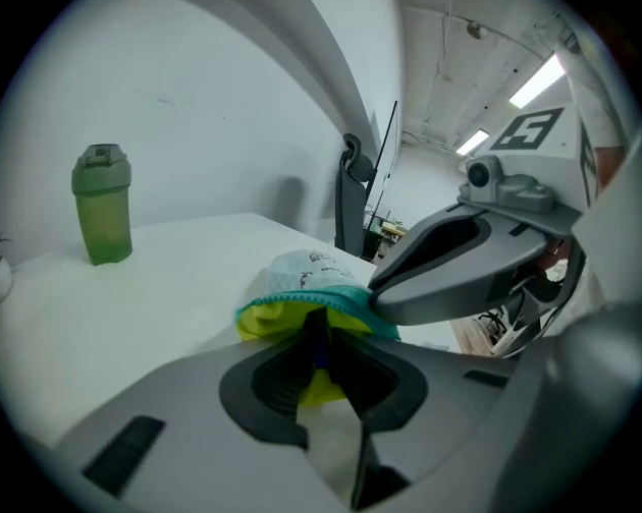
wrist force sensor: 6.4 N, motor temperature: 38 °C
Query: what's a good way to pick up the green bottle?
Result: grip it around the middle, keeping it upright
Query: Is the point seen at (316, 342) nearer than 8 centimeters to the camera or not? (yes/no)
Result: No
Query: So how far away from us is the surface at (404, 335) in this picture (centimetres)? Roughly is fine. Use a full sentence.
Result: The surface at (404, 335) sits 17 centimeters from the camera.
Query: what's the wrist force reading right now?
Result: the wrist force sensor reads 6.4 N.
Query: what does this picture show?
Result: a wrist camera view of two grey grippers working around a soft teal and yellow item on a white table.
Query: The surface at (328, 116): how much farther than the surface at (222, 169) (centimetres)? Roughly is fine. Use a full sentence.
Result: The additional distance from the camera to the surface at (328, 116), beyond the surface at (222, 169), is 31 centimeters.
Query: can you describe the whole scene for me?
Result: a gripper is reaching over a white table against a white wall, with its jaws at a soft teal and yellow item. a green bottle stands on the left, and a second gripper with a camera and a black and white marker on it is on the right. behind that there's a bright room with ceiling lights.
